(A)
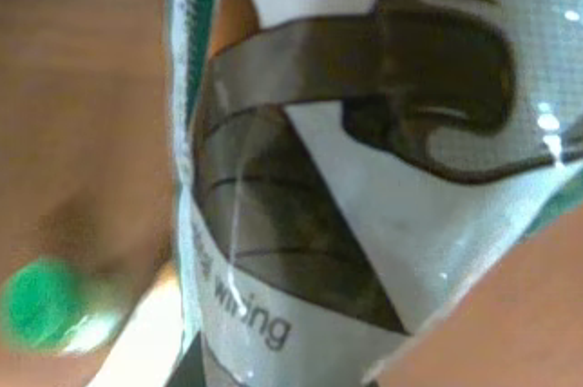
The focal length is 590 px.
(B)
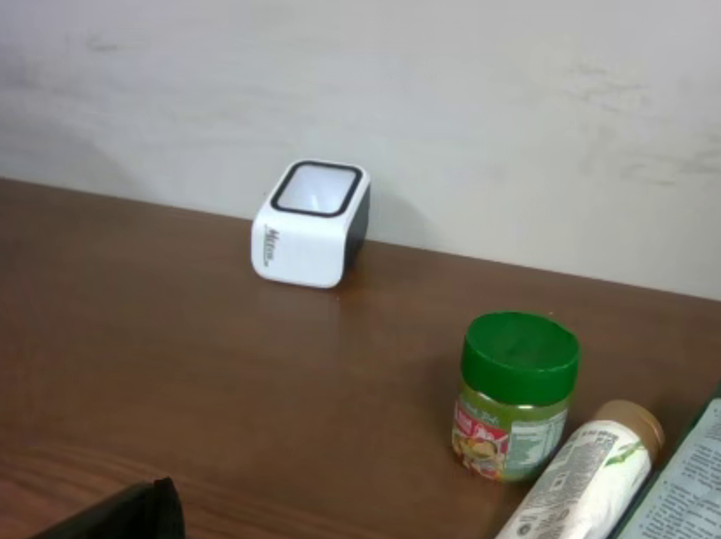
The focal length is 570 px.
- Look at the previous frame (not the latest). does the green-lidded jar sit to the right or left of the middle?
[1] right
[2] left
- [2]
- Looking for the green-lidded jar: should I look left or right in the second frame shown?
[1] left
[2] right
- [2]
